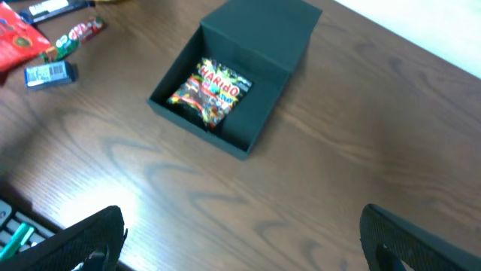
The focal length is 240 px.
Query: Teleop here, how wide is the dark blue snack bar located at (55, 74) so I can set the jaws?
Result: 4.3 centimetres
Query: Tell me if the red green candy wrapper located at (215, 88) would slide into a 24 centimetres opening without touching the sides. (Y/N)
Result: Y
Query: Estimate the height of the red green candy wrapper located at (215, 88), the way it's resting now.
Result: 3.7 centimetres
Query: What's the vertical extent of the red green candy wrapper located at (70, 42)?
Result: 2.0 centimetres
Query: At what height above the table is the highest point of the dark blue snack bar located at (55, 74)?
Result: 2.4 centimetres
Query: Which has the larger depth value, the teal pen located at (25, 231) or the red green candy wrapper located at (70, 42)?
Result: the red green candy wrapper
